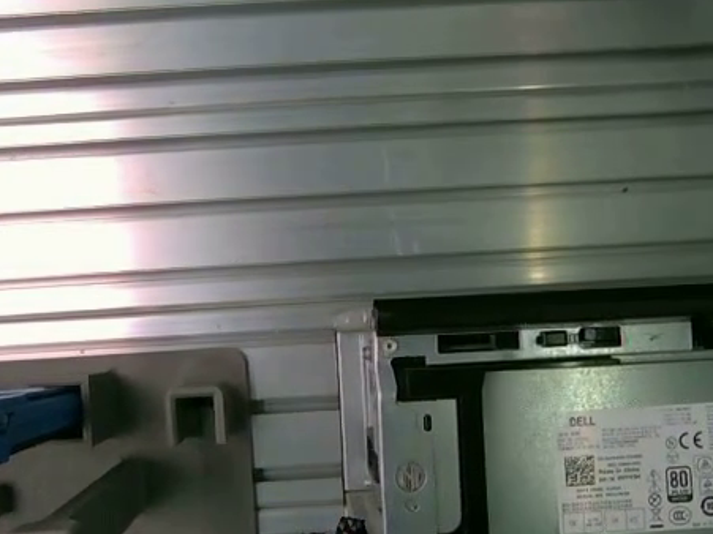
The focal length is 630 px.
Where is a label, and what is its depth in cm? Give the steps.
Pixel: (679, 466)
Endpoints: (664, 407), (672, 530)
Apparent size = √((672 - 664)² + (530 - 407)²) = 123 px
Actual size ≈ 4.2 cm
Depth = focal length × actual size / apparent size = 630 × 4.2 / 123 = 21.5 cm
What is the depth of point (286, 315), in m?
0.37
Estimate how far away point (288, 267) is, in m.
0.37
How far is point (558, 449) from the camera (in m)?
0.21
